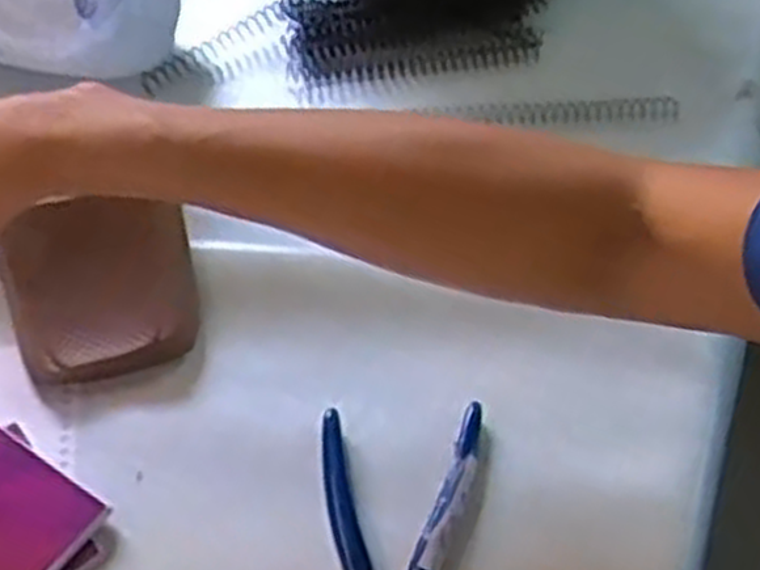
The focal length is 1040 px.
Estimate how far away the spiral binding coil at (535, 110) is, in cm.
60.2
